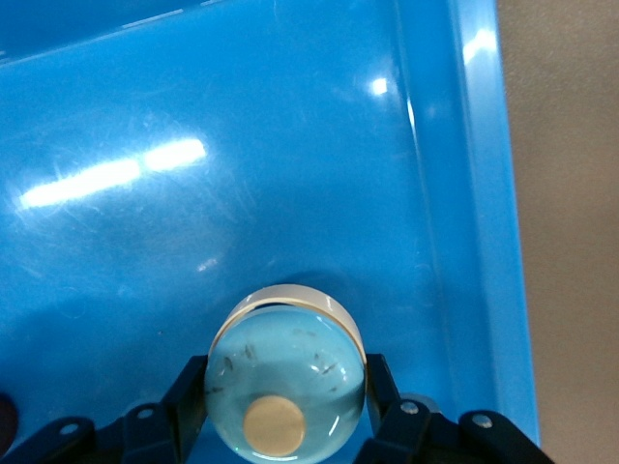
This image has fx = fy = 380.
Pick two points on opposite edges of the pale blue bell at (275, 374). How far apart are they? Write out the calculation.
Physical span: about 5.7 cm
Edge pixels: (205, 374), (367, 374)
Span in pixels = 367 - 205 = 162 px
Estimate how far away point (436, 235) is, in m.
0.154
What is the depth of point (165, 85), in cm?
15.3
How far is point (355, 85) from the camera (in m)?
0.146
